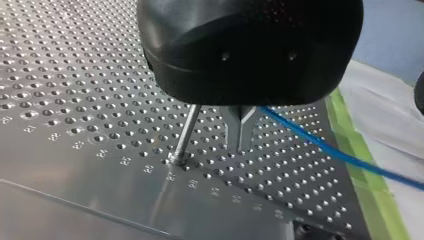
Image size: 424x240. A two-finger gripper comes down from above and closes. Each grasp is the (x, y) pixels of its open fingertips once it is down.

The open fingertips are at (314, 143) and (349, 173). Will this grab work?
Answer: Yes

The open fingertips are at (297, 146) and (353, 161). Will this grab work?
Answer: No

